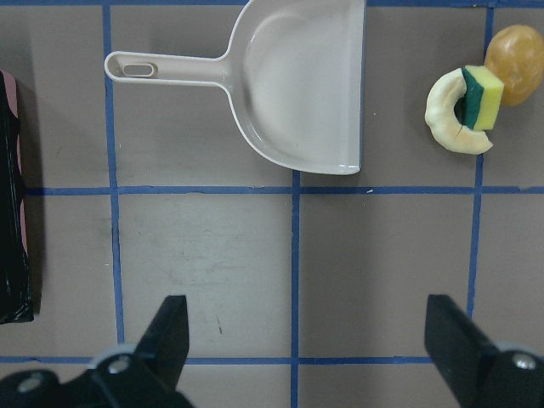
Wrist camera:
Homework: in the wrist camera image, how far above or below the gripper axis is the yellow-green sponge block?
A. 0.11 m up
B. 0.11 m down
A. 0.11 m up
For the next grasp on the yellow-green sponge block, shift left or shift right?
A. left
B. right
B. right
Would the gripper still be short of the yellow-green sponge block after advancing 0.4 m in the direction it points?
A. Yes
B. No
B. No
